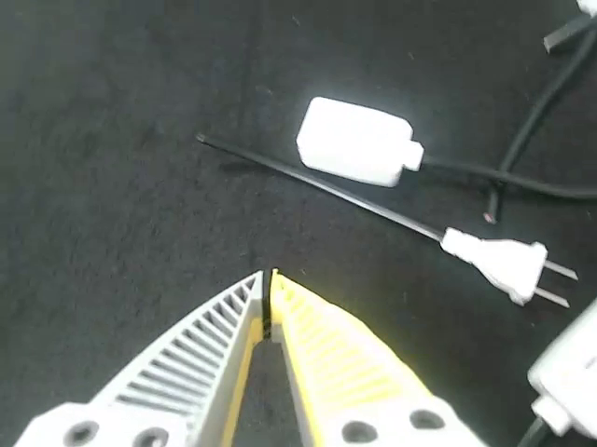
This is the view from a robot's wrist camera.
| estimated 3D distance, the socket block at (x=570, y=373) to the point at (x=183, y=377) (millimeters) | 143 |
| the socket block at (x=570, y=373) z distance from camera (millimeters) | 154 |
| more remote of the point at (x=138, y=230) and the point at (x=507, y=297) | point at (x=138, y=230) |
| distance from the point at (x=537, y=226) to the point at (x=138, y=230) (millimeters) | 192 |
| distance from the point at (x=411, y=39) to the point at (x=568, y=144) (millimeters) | 99 |
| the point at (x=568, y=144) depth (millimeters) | 205 |
